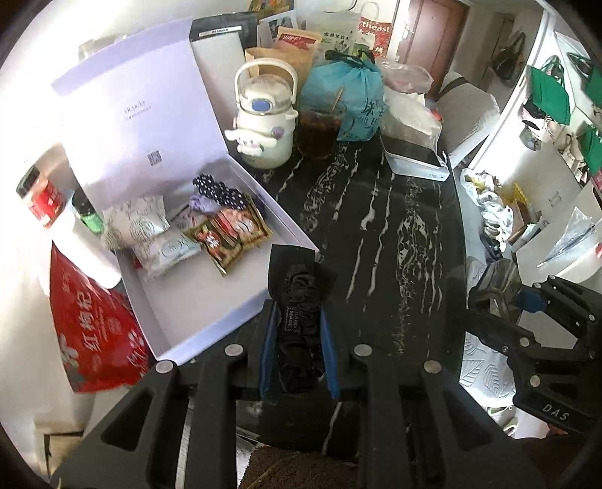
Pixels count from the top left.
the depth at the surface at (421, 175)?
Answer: 422 millimeters
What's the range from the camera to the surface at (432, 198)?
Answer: 406 millimeters
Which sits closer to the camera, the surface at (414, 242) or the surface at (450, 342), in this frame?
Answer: the surface at (450, 342)
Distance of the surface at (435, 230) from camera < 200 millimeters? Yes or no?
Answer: no
